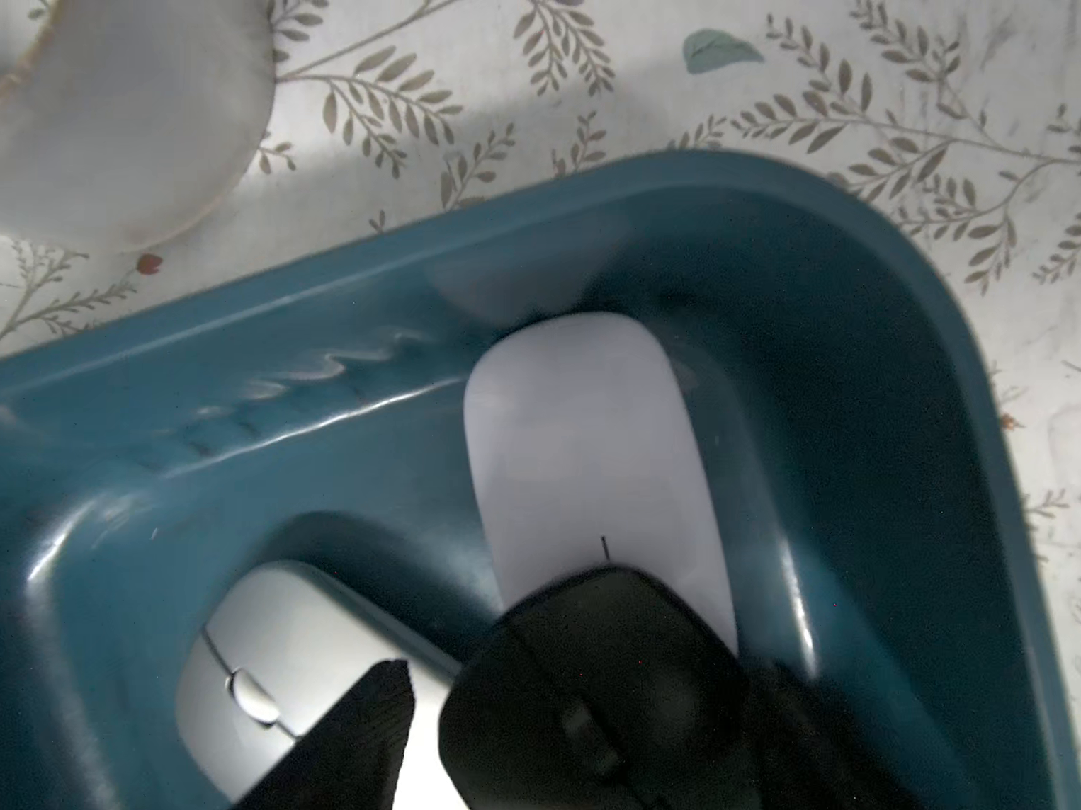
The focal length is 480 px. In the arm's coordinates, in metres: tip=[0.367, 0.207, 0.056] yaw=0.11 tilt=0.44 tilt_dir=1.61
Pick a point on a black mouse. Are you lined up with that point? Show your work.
Black mouse: at (593, 745)
Going straight down, the gripper lands at: (589, 688)
Gap right in the image ~ 0.001 m
Gap up in the image ~ -0.009 m
Image right, in the arm's axes = (cos(yaw), sin(yaw)) = (cos(0.11), sin(0.11)) = (0.994, 0.110)
Image up, in the arm's axes = (-sin(yaw), cos(yaw)) = (-0.110, 0.994)
Move = gap right * image right + gap up * image up = 0.001 * (0.994, 0.110) + (-0.009) * (-0.110, 0.994) = (0.002, -0.009) m
Target = tip + move = (0.367, 0.207) + (0.002, -0.009) = (0.369, 0.198) m
Length of the move = sqrt(0.002**2 + (-0.009)**2) = 0.009 m
Lined up (within 0.02 m)? 0.009 < 0.02, so yes
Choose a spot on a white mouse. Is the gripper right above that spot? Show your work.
White mouse: at (290, 641)
Going straight down, the gripper lands at: (589, 688)
Gap right in the image ~ -0.073 m
Gap up in the image ~ -0.002 m
Image right, in the arm's axes = (cos(yaw), sin(yaw)) = (cos(0.11), sin(0.11)) = (0.994, 0.110)
Image up, in the arm's axes = (-sin(yaw), cos(yaw)) = (-0.110, 0.994)
Move = gap right * image right + gap up * image up = -0.073 * (0.994, 0.110) + (-0.002) * (-0.110, 0.994) = (-0.072, -0.010) m
Target = tip + move = (0.367, 0.207) + (-0.072, -0.010) = (0.295, 0.197) m
Length of the move = sqrt((-0.072)**2 + (-0.010)**2) = 0.073 m
Lined up (within 0.02 m)? 0.073 >= 0.02, so no
